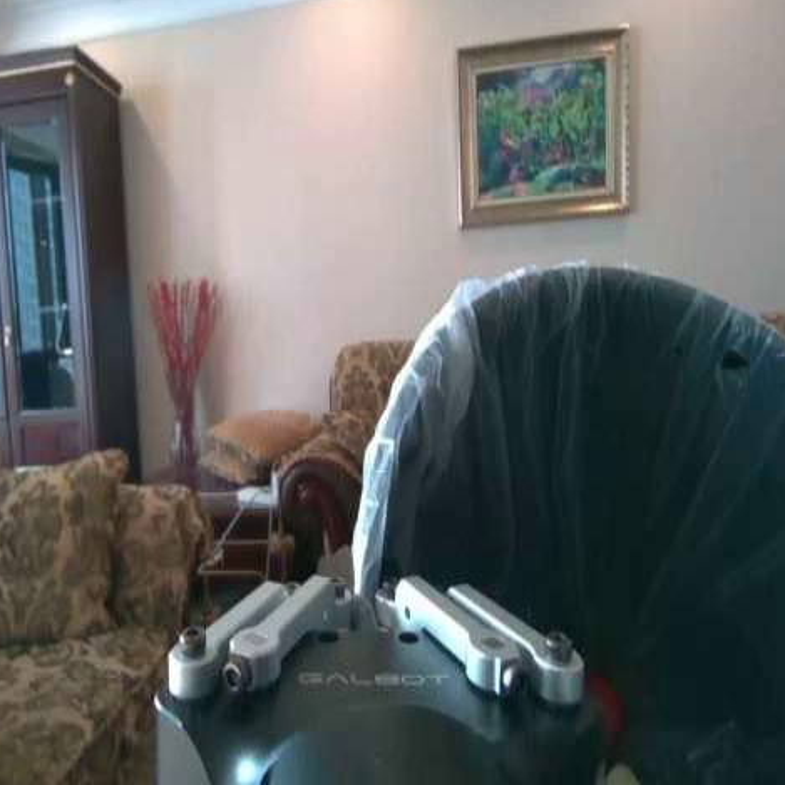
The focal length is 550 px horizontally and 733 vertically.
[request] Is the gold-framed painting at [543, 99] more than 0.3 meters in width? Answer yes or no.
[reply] Yes.
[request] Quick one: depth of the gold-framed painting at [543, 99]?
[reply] The gold-framed painting at [543, 99] sits about 256.9 centimeters away.
